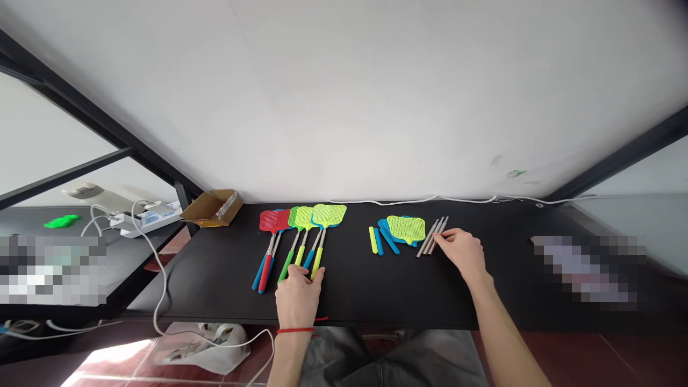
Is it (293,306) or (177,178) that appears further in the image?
(177,178)

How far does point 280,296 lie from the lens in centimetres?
31.0

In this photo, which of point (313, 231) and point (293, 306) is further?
point (313, 231)

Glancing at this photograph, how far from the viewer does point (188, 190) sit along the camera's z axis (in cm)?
52.6

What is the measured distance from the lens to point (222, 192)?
618 mm

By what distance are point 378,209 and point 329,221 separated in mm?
166

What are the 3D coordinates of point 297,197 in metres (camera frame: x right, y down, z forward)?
(-0.178, 0.014, 0.610)

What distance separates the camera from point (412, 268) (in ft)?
1.39

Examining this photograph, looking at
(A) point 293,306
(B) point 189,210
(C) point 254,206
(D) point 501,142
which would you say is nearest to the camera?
(A) point 293,306

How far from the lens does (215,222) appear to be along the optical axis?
1.710ft

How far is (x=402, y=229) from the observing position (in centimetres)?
47.0

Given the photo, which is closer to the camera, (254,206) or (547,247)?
(547,247)

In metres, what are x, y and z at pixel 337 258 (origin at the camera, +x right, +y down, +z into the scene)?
(-0.024, 0.209, 0.423)

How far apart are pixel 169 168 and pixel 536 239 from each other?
3.267 ft

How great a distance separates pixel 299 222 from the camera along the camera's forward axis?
51.5 centimetres

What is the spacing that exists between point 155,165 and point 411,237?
730mm

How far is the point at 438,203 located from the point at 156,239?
35.51 inches

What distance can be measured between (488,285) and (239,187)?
699mm

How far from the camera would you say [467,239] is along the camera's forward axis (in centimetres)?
37.0

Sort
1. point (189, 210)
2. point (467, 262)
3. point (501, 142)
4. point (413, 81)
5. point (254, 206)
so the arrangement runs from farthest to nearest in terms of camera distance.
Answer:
point (254, 206) → point (189, 210) → point (501, 142) → point (413, 81) → point (467, 262)

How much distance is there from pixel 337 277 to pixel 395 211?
0.30 metres

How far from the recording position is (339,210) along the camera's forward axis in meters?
0.55

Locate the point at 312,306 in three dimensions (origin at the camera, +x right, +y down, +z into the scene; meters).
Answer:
(-0.061, 0.257, 0.295)
